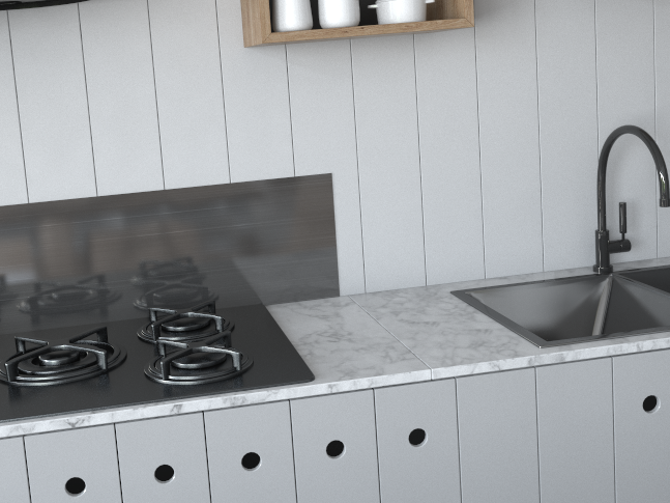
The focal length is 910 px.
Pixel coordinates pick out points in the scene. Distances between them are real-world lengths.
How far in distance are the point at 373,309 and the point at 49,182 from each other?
78 centimetres

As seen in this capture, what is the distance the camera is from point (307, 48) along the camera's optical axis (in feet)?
6.85

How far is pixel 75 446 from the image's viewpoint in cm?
154

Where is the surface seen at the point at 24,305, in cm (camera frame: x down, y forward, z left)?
(12, 203, 70)

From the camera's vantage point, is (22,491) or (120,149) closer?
(22,491)

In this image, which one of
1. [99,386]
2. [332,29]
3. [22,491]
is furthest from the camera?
[332,29]

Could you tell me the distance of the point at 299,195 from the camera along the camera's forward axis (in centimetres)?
214

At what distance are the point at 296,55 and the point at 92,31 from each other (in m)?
0.46

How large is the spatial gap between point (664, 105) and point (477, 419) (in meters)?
1.06

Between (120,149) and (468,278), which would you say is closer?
(120,149)

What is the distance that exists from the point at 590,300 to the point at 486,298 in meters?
0.26

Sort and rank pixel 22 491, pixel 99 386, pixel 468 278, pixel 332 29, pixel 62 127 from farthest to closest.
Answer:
pixel 468 278 → pixel 62 127 → pixel 332 29 → pixel 99 386 → pixel 22 491

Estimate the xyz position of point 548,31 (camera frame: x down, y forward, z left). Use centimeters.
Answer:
(-53, 222, -51)

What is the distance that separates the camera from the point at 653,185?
7.77 ft

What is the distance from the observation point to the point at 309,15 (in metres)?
1.85

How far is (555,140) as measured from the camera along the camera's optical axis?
228 centimetres

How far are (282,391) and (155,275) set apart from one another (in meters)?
0.60

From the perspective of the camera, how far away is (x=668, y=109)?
7.68 feet

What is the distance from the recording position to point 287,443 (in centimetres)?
164

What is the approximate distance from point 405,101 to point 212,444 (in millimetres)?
968

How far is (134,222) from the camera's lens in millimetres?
2059

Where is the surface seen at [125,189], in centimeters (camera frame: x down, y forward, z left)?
(-14, 204, 48)
